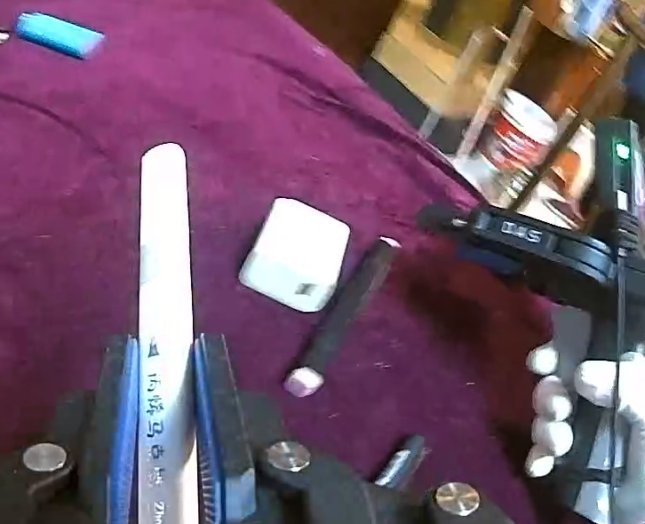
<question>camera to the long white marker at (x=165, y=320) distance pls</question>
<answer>About 12.0 centimetres</answer>
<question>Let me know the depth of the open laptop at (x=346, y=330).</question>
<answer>No open laptop in view</answer>
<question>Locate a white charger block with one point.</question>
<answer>(x=296, y=255)</answer>
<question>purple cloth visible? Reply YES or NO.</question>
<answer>YES</answer>
